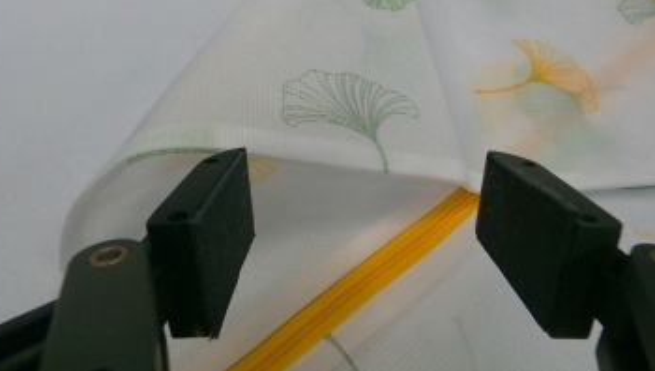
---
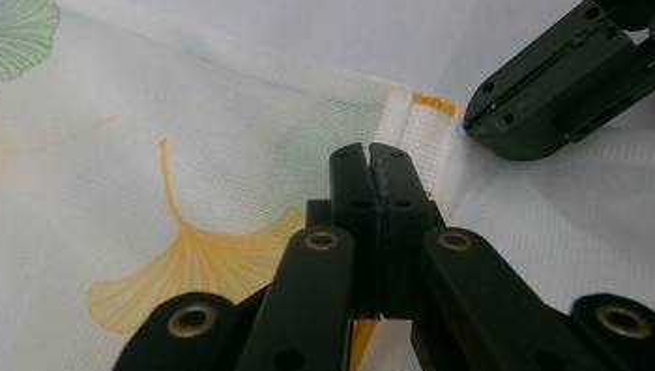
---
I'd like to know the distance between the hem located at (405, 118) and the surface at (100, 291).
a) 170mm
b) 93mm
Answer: b
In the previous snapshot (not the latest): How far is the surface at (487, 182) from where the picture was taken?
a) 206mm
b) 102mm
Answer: b
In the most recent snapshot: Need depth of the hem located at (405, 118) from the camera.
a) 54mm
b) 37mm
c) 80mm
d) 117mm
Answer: d
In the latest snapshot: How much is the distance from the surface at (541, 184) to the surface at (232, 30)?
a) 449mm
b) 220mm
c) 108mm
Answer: c
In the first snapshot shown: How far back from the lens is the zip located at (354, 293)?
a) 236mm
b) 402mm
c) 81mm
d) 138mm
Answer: d
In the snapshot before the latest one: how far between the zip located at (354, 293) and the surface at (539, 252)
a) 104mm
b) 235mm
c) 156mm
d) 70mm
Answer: d
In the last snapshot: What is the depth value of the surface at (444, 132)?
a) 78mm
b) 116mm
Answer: b
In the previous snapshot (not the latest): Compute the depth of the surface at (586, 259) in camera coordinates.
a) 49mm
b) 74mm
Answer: b
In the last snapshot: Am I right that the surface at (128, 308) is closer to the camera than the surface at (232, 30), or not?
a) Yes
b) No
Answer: a
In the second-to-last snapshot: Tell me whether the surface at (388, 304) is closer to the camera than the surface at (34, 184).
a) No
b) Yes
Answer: b
